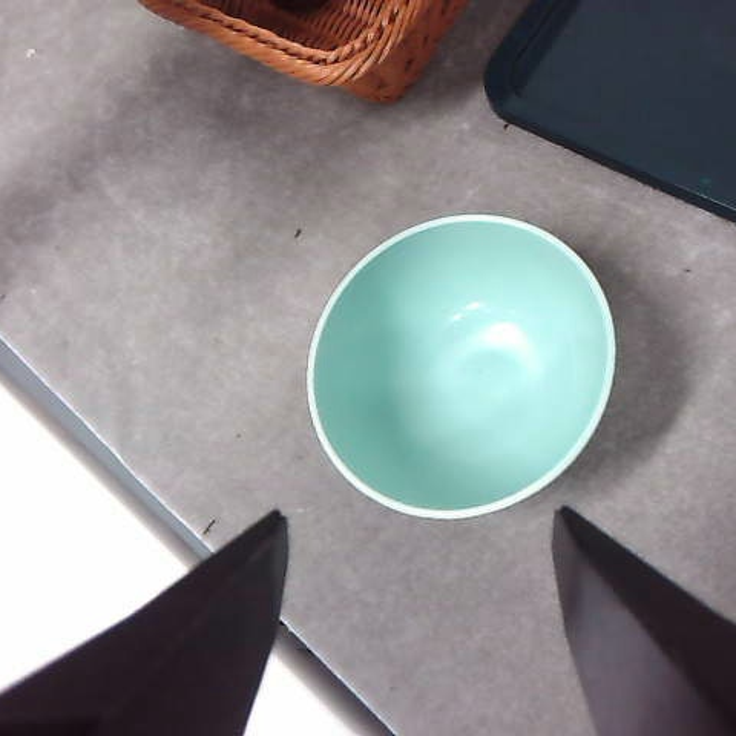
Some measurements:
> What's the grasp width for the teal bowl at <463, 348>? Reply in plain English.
Around 4.6 in, I'd say.
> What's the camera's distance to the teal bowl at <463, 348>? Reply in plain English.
It's roughly 12.4 in from the lens.
